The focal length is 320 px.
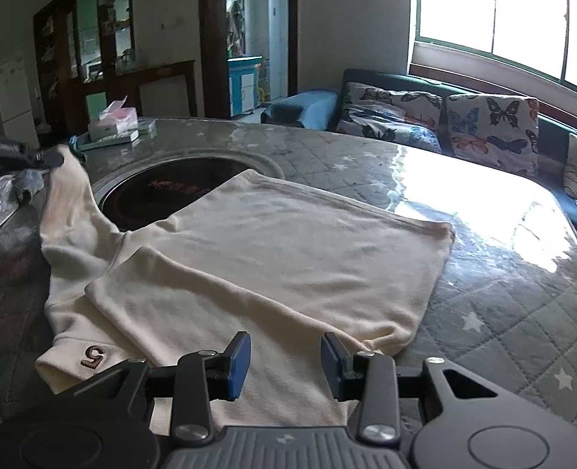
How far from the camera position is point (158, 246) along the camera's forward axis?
304mm

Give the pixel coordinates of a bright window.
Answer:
(520,29)

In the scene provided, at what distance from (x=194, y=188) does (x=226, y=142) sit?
201 mm

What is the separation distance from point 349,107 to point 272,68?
112.81 inches

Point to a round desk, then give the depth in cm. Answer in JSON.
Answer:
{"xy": [499, 308], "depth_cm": 23.9}

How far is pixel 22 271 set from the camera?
0.28 metres

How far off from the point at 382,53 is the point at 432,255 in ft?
6.73

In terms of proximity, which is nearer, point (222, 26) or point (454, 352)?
point (454, 352)

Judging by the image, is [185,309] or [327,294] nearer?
[185,309]

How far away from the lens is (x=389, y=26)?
172.2 centimetres

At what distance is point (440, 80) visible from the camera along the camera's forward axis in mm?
1992

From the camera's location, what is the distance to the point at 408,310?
0.759 ft

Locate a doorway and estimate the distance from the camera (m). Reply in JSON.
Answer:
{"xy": [259, 41], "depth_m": 3.917}

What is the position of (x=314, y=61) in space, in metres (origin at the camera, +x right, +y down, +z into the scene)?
(0.184, -1.247, 2.054)

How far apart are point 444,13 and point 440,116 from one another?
4.174ft

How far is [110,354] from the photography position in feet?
0.60

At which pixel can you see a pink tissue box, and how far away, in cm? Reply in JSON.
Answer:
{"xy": [119, 118], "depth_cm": 67.8}

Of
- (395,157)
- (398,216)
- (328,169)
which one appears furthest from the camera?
(395,157)

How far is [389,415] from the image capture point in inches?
2.33

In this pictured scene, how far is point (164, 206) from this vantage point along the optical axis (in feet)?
1.28

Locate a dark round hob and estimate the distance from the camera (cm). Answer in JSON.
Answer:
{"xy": [165, 191], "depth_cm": 42.9}

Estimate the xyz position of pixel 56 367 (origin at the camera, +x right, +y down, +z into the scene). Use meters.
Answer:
(-0.154, 0.084, 0.156)
